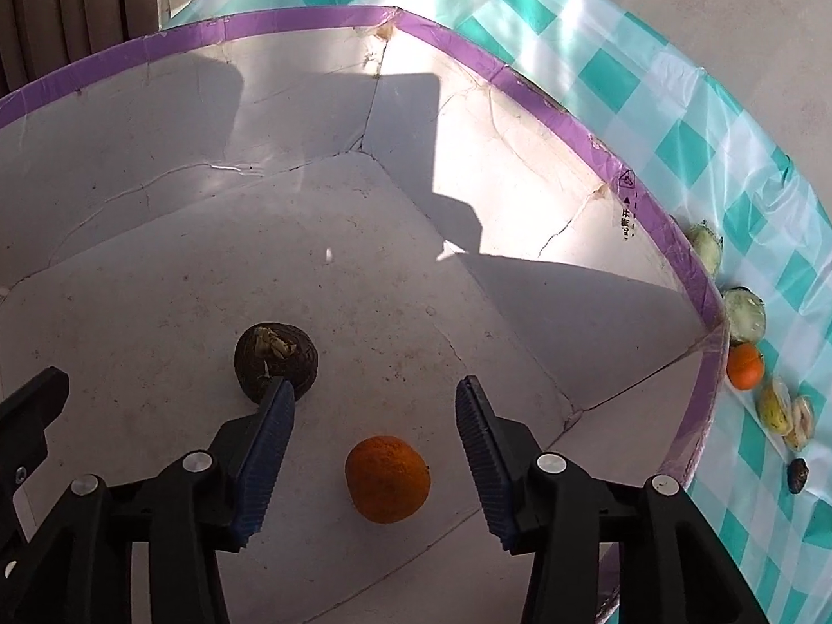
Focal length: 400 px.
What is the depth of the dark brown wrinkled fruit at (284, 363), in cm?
18.8
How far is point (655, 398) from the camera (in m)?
0.130
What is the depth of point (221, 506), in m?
0.067
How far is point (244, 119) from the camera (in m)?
0.211
